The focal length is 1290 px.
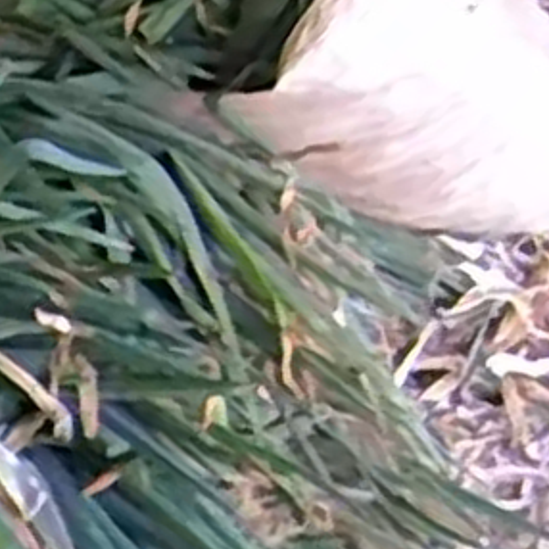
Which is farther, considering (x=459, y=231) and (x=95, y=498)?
(x=459, y=231)

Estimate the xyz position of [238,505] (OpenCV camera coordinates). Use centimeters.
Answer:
(-2.8, 18.0, 103.7)

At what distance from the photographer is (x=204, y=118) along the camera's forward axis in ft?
4.025

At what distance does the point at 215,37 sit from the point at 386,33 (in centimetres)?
17.5

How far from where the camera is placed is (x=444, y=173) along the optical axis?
1456 millimetres

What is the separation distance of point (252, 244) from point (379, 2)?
0.851ft

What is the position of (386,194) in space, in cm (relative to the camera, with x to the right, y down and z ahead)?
(12.6, -8.9, 145.1)

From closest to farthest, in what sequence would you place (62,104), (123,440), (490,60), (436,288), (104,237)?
1. (123,440)
2. (104,237)
3. (62,104)
4. (490,60)
5. (436,288)

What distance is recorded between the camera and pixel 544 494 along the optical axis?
1.361 m

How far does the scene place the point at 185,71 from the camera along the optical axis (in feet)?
4.062

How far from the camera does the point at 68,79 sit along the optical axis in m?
1.233

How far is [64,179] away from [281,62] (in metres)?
0.247

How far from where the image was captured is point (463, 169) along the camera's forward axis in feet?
4.808

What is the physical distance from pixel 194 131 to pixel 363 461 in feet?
1.108

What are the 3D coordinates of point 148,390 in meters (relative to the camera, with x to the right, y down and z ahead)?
(-0.092, 0.084, 0.951)

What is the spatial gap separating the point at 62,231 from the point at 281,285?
196 millimetres

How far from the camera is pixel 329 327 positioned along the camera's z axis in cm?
113.9

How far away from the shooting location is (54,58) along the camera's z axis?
1255mm

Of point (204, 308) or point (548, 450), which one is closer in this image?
point (204, 308)

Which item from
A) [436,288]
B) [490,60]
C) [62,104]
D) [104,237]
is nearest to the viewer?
[104,237]

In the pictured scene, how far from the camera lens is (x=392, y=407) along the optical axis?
1.141m

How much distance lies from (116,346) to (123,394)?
3.5cm

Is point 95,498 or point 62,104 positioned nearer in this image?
point 95,498
